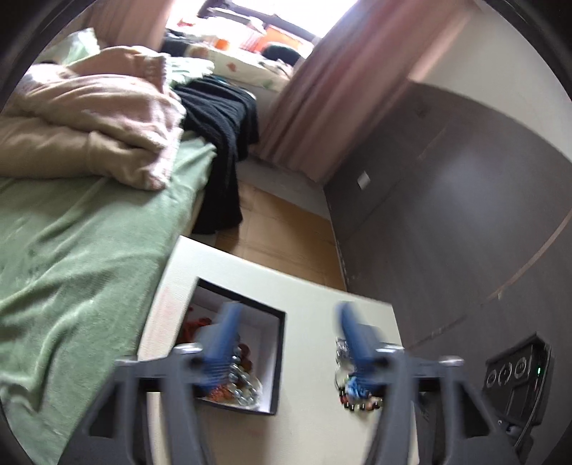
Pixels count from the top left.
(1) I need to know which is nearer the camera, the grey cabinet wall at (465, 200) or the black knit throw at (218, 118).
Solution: The black knit throw.
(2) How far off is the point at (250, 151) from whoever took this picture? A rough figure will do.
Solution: 56 in.
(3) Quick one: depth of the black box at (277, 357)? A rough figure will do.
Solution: 8 in.
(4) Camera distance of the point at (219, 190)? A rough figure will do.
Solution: 26 in.
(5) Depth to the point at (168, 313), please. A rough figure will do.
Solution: 8 in.
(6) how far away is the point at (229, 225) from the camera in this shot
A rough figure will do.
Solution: 35 in.
